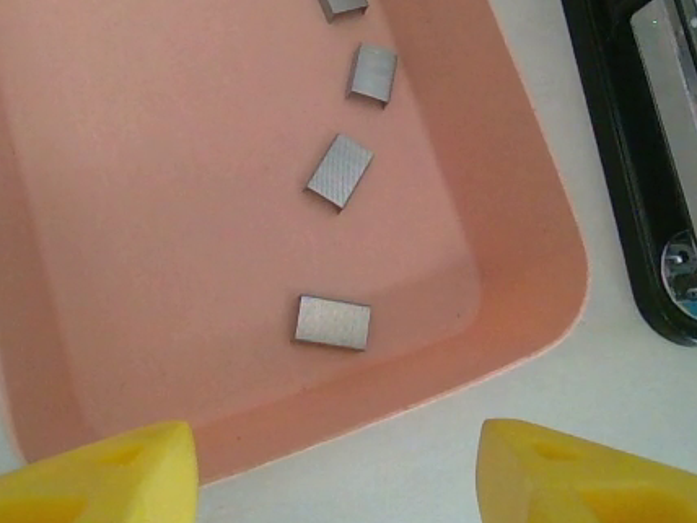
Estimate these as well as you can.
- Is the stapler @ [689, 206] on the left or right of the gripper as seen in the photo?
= right
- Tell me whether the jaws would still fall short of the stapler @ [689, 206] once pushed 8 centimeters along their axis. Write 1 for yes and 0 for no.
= 1
